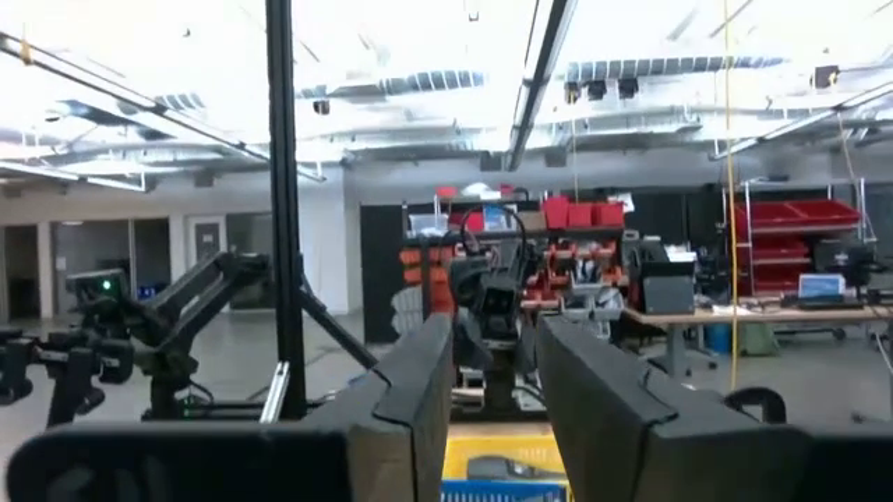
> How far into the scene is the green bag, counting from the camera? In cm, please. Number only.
413.5
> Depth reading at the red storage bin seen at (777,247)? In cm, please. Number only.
450.2
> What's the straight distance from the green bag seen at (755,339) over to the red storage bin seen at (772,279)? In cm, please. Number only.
70.3
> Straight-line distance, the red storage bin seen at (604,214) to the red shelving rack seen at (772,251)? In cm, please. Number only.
319.6
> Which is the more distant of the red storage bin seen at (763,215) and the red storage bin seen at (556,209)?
red storage bin seen at (763,215)
